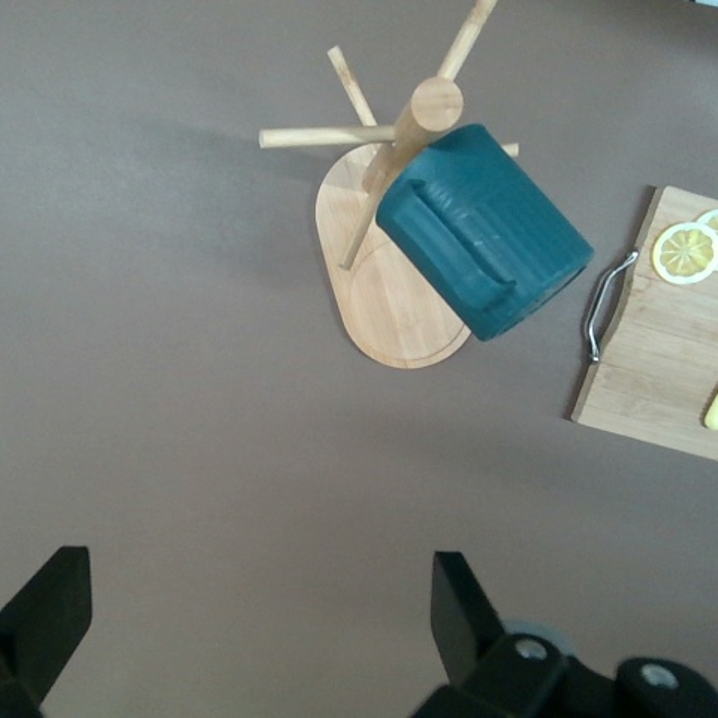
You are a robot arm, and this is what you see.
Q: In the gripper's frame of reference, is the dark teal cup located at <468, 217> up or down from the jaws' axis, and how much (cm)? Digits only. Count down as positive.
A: -12.5
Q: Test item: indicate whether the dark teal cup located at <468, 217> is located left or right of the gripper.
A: right
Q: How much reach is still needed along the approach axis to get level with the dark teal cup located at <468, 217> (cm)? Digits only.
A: 14.0
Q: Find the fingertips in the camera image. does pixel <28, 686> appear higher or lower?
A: lower
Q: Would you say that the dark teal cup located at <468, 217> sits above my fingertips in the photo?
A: yes
